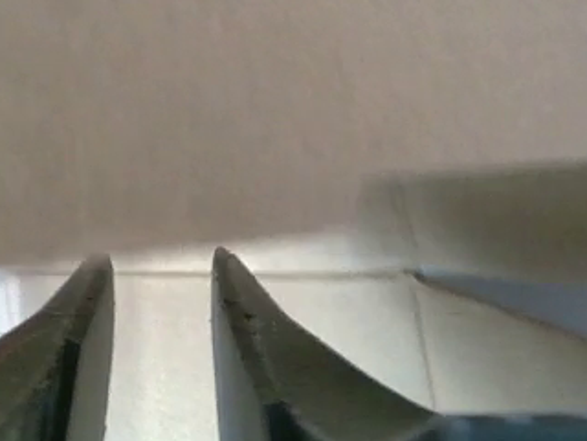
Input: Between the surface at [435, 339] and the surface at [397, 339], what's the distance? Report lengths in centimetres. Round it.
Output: 1
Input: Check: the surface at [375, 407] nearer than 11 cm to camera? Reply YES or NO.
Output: YES
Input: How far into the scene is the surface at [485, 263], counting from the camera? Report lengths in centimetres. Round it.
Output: 14
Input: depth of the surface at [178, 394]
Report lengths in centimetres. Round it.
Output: 23
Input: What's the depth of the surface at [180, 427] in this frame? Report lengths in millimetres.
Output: 234
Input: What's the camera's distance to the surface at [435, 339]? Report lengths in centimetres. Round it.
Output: 15
